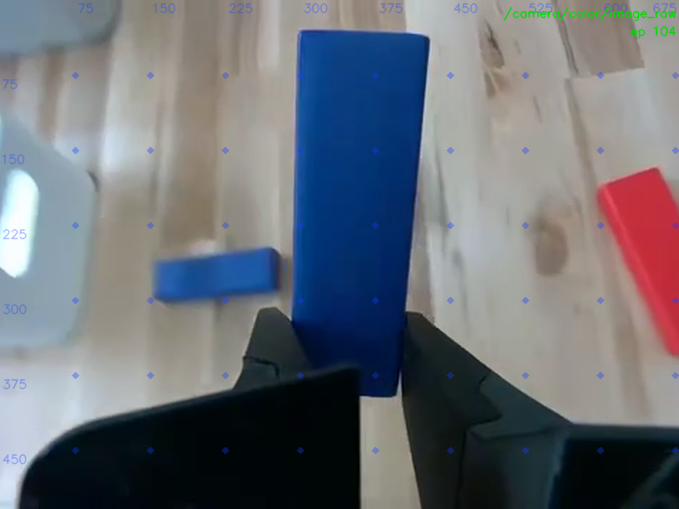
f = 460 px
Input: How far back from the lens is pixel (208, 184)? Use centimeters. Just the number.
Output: 30.6
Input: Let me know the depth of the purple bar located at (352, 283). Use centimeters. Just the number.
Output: 9.1
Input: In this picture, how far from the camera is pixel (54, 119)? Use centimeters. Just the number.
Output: 35.4
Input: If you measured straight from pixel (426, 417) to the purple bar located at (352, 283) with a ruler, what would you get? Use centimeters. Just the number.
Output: 2.9
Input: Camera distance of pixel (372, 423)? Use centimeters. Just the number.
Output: 24.2
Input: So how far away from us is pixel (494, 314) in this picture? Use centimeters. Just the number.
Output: 24.1
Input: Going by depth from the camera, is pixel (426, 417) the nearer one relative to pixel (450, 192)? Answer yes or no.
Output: yes
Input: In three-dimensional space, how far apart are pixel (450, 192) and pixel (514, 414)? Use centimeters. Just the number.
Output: 21.5
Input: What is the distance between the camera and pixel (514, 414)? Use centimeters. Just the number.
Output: 6.1
